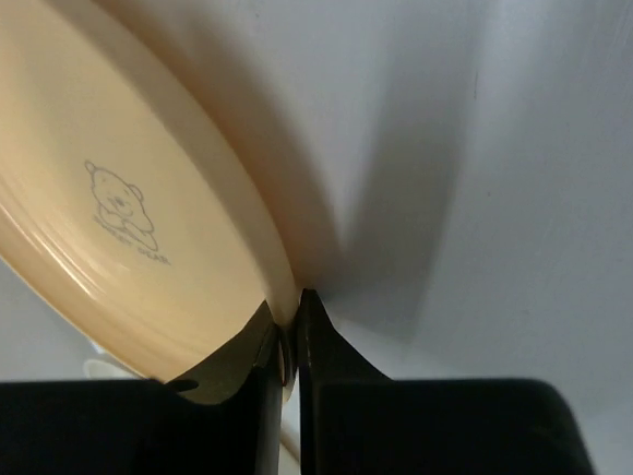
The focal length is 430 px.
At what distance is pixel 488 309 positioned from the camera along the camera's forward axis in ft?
0.36

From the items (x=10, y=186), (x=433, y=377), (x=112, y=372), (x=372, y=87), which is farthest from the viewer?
(x=112, y=372)

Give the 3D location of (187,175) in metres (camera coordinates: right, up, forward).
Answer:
(-0.038, 0.018, 0.127)

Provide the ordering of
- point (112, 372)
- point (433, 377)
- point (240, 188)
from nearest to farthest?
point (240, 188) → point (433, 377) → point (112, 372)

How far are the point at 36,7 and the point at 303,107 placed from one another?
0.08 m

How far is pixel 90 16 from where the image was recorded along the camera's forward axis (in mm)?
104

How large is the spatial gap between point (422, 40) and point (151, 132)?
0.08m

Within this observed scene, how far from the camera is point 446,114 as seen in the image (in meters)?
0.09

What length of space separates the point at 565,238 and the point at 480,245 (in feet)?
0.06

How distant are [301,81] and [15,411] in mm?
83

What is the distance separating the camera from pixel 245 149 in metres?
0.12

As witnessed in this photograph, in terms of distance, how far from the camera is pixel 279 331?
13.2 cm

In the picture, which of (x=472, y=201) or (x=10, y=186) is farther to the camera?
(x=10, y=186)

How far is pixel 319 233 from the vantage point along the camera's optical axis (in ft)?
0.41

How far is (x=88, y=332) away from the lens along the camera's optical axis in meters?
0.21

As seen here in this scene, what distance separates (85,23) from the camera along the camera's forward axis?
0.339ft

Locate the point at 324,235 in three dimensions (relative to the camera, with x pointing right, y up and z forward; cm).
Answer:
(0.2, 0.1, 12.5)

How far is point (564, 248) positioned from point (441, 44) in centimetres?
4.9

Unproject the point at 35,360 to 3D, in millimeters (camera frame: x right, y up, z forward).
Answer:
(-227, -100, 341)

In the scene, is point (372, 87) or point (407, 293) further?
point (407, 293)

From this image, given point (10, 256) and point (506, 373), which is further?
point (10, 256)

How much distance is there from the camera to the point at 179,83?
10.9 cm

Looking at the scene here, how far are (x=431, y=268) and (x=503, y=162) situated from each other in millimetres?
36
